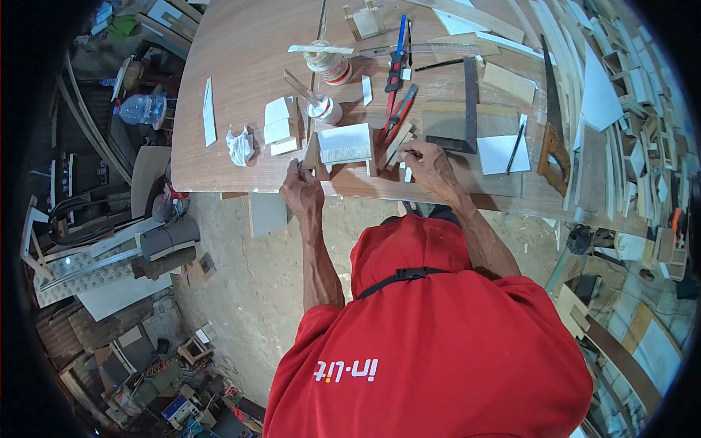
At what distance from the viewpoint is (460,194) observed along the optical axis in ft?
1.16

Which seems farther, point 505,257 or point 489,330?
point 505,257

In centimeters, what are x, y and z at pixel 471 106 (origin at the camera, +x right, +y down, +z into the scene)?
(24.6, -27.1, 41.1)

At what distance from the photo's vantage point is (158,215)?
1818 mm

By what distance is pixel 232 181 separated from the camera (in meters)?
0.65

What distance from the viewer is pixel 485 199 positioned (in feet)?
1.56

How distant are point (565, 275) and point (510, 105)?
1470 millimetres

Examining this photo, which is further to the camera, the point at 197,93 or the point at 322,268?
the point at 197,93

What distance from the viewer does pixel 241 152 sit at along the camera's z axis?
56.3 centimetres

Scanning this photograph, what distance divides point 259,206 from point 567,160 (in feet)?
5.76

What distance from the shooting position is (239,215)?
5.436 feet

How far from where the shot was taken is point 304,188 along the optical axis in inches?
15.58

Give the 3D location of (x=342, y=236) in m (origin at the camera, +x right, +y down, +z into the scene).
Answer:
(-0.127, 0.061, 1.434)

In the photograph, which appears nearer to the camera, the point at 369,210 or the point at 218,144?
the point at 218,144

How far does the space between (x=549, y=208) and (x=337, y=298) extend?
21.85 inches

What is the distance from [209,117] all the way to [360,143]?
637 mm

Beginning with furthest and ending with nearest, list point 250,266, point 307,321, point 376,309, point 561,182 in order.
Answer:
1. point 250,266
2. point 561,182
3. point 307,321
4. point 376,309

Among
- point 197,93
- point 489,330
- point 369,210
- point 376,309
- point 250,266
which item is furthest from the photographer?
point 250,266

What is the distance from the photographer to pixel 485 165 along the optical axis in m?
0.43

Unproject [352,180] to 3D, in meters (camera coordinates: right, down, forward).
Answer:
(-0.026, -0.113, 0.543)

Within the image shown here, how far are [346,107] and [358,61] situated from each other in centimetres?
13.8

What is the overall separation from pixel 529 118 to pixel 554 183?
0.17m

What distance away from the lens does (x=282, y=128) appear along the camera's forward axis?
1.679 feet
